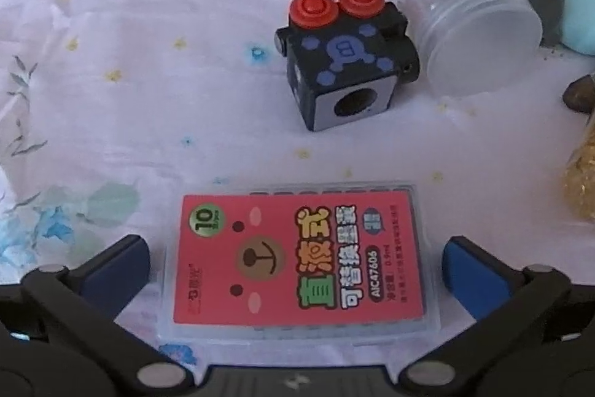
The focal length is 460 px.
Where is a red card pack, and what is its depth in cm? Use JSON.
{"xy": [330, 258], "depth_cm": 14.9}
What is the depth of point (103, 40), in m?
0.202
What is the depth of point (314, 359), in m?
0.131
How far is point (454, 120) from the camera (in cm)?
18.2
